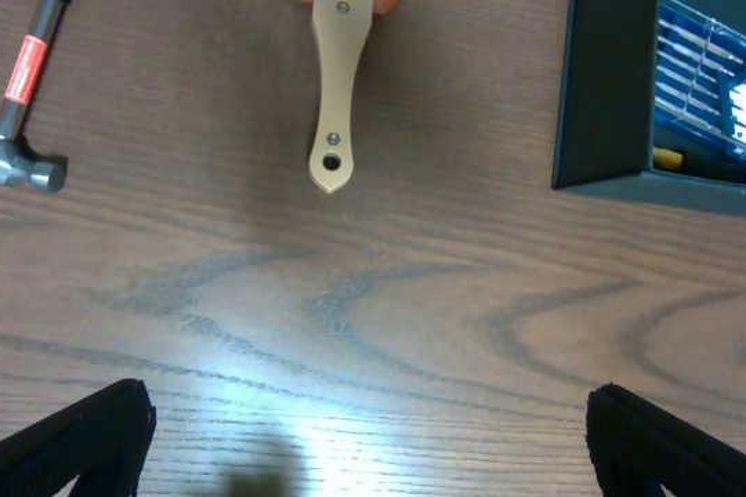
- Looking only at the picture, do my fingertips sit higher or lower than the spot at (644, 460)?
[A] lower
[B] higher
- B
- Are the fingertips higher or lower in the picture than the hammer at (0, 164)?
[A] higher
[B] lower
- B
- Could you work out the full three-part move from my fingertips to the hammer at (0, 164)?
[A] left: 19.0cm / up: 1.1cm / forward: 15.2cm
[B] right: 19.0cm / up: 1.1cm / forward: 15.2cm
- A
